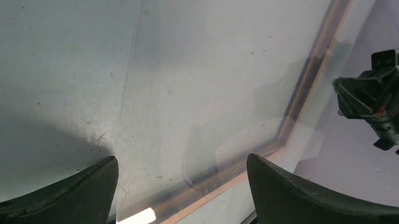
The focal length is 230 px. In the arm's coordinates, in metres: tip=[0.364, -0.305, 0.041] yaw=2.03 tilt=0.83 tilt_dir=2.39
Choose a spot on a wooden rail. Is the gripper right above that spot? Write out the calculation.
Wooden rail: at (212, 196)
Going straight down, the gripper lands at: (148, 139)
Gap right in the image ≈ 0.060 m
Gap up in the image ≈ -0.100 m
Image right, in the arm's axes = (cos(yaw), sin(yaw)) = (cos(2.03), sin(2.03)) = (-0.443, 0.896)
Image up, in the arm's axes = (-sin(yaw), cos(yaw)) = (-0.896, -0.443)
Move = gap right × image right + gap up × image up = 0.060 × (-0.443, 0.896) + (-0.100) × (-0.896, -0.443) = (0.063, 0.098) m
New position = tip + move = (0.364, -0.305) + (0.063, 0.098) = (0.427, -0.207) m
Distance to move = √(0.063² + 0.098²) = 0.117 m
Lined up (within 0.02 m)? 0.117 ≥ 0.02, so no
